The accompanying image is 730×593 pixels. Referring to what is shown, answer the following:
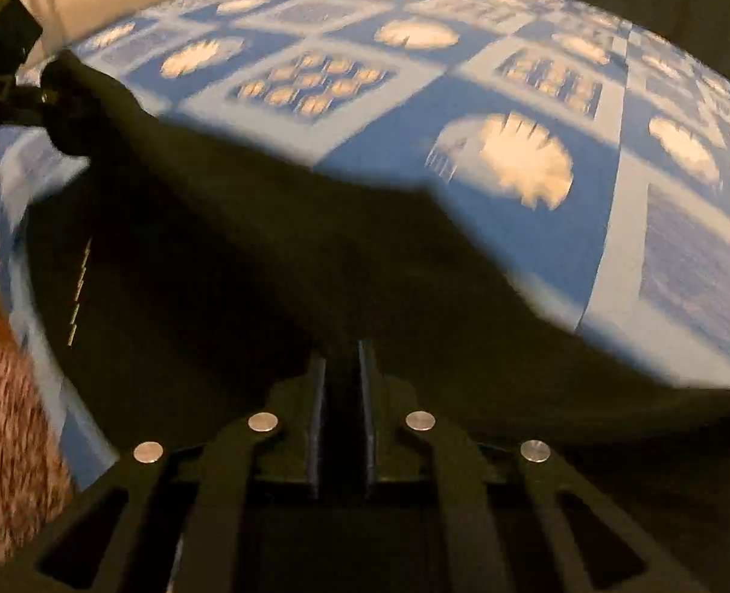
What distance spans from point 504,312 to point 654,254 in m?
0.199

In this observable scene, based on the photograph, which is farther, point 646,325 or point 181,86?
point 181,86

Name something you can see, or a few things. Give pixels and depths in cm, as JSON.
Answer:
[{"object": "blue-and-white patterned bedspread", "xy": [614, 120], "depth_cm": 38.6}]

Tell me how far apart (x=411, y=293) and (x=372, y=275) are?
0.079 ft

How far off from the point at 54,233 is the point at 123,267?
0.347 feet

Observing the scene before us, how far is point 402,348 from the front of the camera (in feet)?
0.625

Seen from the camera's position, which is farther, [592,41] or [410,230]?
[592,41]

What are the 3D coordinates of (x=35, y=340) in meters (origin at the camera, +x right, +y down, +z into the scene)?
(-0.252, 0.043, 0.202)

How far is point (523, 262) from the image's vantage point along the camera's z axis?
259 mm

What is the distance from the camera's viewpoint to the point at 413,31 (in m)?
0.505

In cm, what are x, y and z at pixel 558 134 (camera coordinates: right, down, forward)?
(22.4, -17.7, 35.3)

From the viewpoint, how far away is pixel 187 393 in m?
0.181

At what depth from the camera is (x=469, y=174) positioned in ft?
1.004

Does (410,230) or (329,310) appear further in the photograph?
(410,230)

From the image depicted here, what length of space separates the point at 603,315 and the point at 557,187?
13.5 centimetres

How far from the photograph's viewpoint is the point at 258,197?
23.8cm

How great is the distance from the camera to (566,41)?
0.555m

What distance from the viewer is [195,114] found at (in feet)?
1.188
